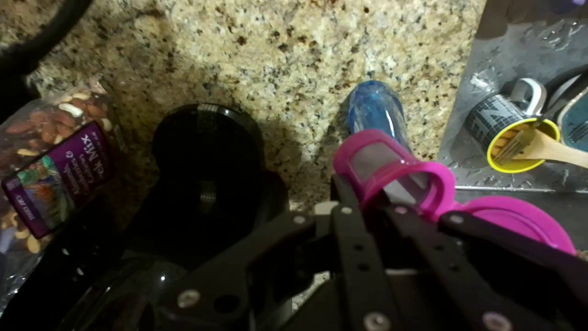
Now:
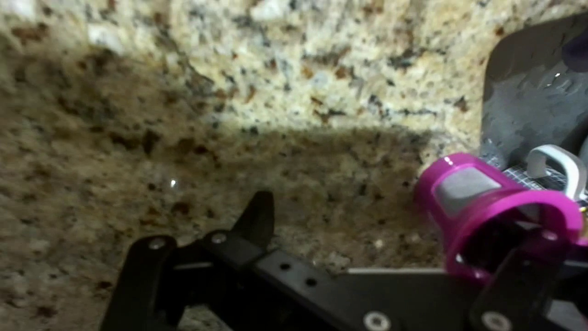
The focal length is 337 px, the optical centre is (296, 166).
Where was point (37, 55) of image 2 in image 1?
out of view
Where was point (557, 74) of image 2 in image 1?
[553, 32]
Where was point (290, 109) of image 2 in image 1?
out of view
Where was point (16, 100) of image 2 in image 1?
out of view
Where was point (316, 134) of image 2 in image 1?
out of view
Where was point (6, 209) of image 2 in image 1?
out of view
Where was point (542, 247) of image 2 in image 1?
on the gripper
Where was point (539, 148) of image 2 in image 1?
[523, 79]
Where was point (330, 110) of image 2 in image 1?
out of view
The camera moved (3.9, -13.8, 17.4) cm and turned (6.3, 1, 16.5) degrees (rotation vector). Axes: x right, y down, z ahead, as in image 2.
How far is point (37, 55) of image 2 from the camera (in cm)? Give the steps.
Match in image 1: out of view, so can't triangulate
Depth ≈ 11.1 cm
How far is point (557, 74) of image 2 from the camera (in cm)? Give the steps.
Match in image 1: (553, 32)
Lens distortion: small
Without the rotation = (553, 32) rotated by (-6.3, -1, -16.5) degrees = (492, 12)
Disparity in x = 492 − 557 = -65 px
Pixels from centre = 492 − 296 = 196 px
Depth = (focal length × move right − pixels from centre × move ahead) ÷ disparity = (337 × 3.9 − 196 × 17.4) ÷ (-65) = (1314.3 − 3410.4) ÷ (-65) = -2096.1 ÷ (-65) = 32.2 cm
